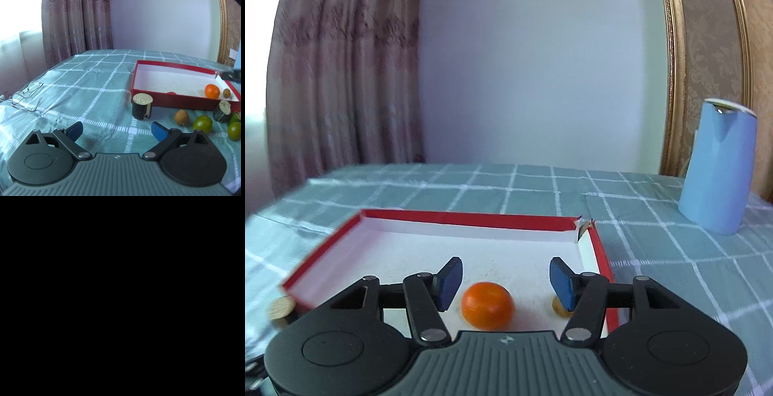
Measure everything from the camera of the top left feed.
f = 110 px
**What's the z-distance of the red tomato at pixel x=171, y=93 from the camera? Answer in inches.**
About 7.9 inches.

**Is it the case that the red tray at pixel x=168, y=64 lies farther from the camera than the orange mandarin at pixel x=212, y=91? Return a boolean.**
True

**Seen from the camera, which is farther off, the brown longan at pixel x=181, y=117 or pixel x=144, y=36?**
Pixel x=144, y=36 is further away.

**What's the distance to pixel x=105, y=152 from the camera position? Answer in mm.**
The depth is 135 millimetres.

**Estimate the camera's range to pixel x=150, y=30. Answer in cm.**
I'd estimate 101.1 centimetres.

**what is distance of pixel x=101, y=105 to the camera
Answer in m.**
Maybe 0.222 metres.

